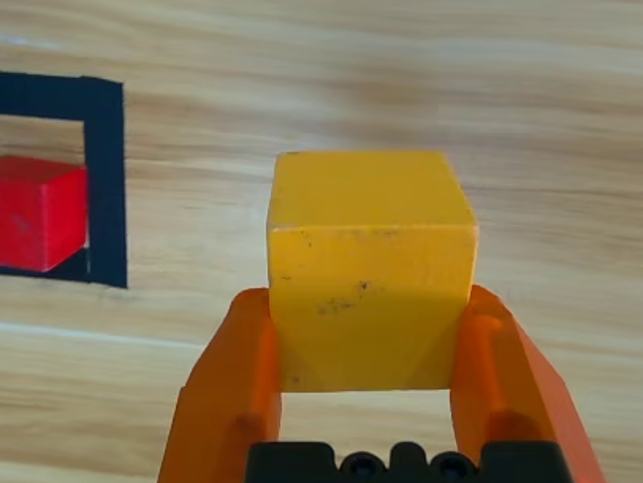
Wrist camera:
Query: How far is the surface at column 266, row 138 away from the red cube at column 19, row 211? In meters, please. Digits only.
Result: 0.111
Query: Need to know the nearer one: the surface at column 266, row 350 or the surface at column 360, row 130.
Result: surface at column 266, row 350
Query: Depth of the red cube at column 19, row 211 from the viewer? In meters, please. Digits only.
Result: 0.268
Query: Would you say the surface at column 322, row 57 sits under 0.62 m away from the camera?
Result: Yes.
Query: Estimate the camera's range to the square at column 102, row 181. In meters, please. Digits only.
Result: 0.301
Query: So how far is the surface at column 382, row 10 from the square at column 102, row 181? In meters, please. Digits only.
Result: 0.152
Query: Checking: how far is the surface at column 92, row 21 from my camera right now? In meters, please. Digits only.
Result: 0.279
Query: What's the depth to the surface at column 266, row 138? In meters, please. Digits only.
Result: 0.288
